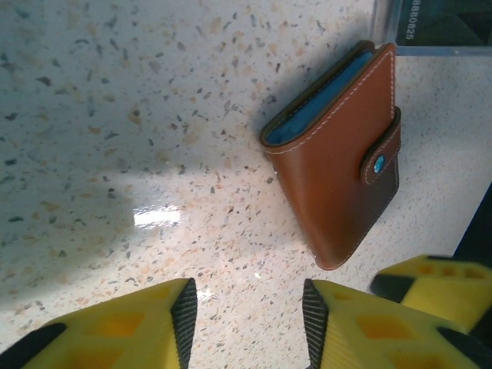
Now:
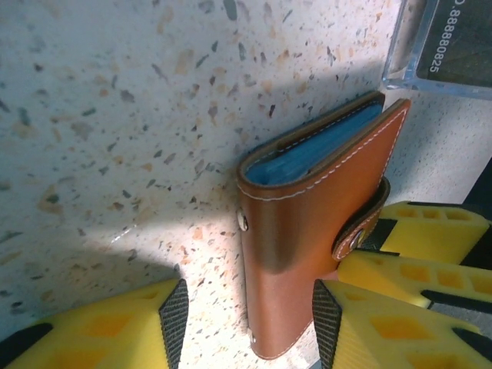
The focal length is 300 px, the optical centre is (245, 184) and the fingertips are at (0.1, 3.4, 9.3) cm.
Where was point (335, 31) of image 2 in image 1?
[322, 8]
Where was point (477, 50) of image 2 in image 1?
[441, 17]
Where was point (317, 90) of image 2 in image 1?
[313, 54]
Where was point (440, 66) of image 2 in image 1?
[414, 34]
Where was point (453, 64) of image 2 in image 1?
[425, 30]
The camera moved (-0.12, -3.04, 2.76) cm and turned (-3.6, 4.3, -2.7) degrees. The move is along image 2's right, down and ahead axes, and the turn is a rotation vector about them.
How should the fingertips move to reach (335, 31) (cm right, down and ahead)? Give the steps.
Match in image 1: (322, 8)
Lens distortion: small
Without the rotation = (322, 8) rotated by (3.6, -4.3, 2.7) degrees = (310, -11)
Parallax in y = -11 - 31 = -42 px
Pixels from centre = -11 - 184 = -195 px
Depth = (focal length · move down - pixels from centre · move ahead) / parallax = (300 · (-3.04) - (-195) · 2.76) / (-42) = (-912 - (-538.2)) / (-42) = -373.8 / (-42) = 8.9 cm
Right of the camera = (x - centre x) · depth / focal length = (335 - 245) · 8.9 / 300 = 2.7 cm
Down from the camera = (y - centre y) · depth / focal length = (31 - 184) · 8.9 / 300 = -4.5 cm
Offset = (right, down, depth) - fingertips = (2.7, -4.5, 8.9) - (0.1, 3.4, 9.3) = (2.6, -7.9, -0.4) cm
Is that point where the fingertips would close? no
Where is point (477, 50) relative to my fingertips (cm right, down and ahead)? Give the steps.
Match in image 1: (441, 17)
Lens distortion: small
Without the rotation = (441, 17) rotated by (3.6, -4.3, 2.7) degrees = (424, 9)
Parallax in x = 424 - 477 = -53 px
Pixels from centre = 424 - 245 = 179 px
Depth = (focal length · move right - pixels from centre · move ahead) / parallax = (300 · (-0.12) - 179 · 2.76) / (-53) = (-36 - 494.04) / (-53) = -530.04 / (-53) = 10.0 cm
Right of the camera = (x - centre x) · depth / focal length = (477 - 245) · 10.0 / 300 = 7.7 cm
Down from the camera = (y - centre y) · depth / focal length = (50 - 184) · 10.0 / 300 = -4.5 cm
Offset = (right, down, depth) - fingertips = (7.7, -4.5, 10.0) - (0.1, 3.4, 9.3) = (7.6, -7.9, 0.7) cm
Is that point where the fingertips would close? no
